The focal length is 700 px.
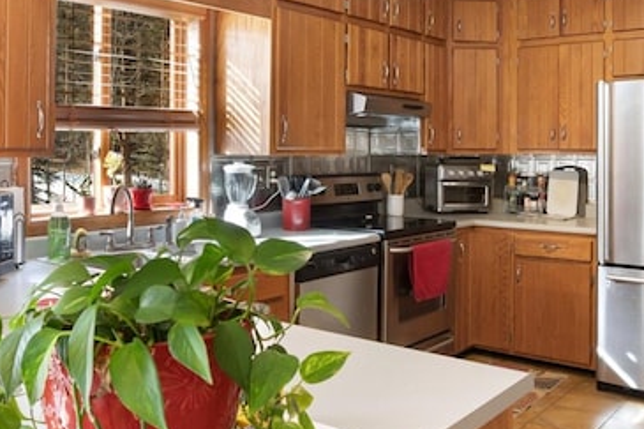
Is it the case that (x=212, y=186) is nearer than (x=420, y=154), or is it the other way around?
(x=212, y=186)

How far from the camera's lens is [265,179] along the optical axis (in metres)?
3.89

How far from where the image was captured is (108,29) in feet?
10.5

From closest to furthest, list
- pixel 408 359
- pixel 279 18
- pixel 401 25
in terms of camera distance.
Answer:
1. pixel 408 359
2. pixel 279 18
3. pixel 401 25

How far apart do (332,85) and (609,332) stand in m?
2.03

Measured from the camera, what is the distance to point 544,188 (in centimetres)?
459

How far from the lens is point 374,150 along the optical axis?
4.57 metres

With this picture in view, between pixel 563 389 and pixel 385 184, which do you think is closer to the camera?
pixel 563 389

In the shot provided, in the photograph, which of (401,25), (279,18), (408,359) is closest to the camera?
(408,359)

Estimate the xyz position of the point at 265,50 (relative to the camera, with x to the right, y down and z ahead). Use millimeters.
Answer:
(-271, -806, 3474)

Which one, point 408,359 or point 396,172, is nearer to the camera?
point 408,359

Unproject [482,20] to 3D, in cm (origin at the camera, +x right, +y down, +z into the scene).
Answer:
(107, -130, 458)

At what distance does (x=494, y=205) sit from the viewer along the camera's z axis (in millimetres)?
4948

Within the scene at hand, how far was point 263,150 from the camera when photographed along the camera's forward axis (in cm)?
352

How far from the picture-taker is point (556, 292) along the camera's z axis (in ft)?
13.4

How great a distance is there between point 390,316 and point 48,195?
69.7 inches

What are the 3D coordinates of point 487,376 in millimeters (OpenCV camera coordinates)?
(313, 305, 1296)

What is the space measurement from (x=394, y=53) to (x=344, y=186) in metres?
0.86

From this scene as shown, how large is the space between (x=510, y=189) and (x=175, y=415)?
4.33 m

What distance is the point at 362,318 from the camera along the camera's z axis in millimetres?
3576

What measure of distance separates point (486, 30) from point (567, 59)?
0.59m

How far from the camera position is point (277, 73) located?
139 inches

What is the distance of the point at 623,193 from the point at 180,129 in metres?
2.30
